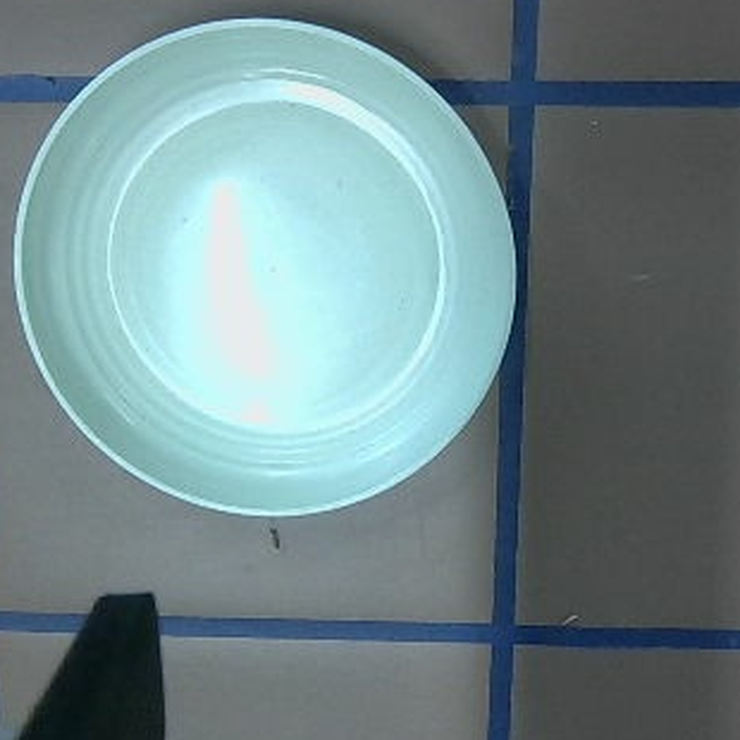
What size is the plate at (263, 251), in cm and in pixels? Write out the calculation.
Physical size ≈ 19.5 cm
Opposite edges: (15, 267), (514, 267)
Apparent size = 514 − 15 = 499 px
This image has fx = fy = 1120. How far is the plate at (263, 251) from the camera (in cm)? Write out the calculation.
Depth = focal length × physical size ÷ apparent size = 1120 × 19.5 ÷ 499 = 43.8 cm
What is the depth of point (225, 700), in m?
0.51
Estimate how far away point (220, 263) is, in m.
0.46
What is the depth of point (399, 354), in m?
0.46
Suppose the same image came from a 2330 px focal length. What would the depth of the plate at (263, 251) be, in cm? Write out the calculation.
Depth = focal length × physical size ÷ apparent size = 2330 × 19.5 ÷ 499 = 91.1 cm
